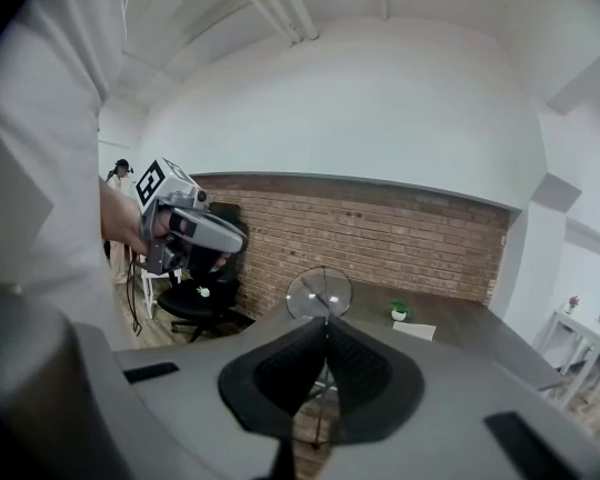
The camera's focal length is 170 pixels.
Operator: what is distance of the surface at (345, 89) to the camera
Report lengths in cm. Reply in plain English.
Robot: The range from the camera to the surface at (345, 89) is 87.1 centimetres.
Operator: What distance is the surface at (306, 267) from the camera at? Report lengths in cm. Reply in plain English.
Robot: The surface at (306, 267) appears at a camera distance of 125.1 centimetres.
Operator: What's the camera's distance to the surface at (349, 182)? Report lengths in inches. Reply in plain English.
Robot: Looking through the camera, the surface at (349, 182) is about 41.6 inches away.
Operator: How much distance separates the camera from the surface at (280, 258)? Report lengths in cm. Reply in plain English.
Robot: The surface at (280, 258) sits 134.6 centimetres from the camera.
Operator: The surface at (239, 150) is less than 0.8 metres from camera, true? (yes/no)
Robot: No
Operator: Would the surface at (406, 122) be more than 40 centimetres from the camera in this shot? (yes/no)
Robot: Yes
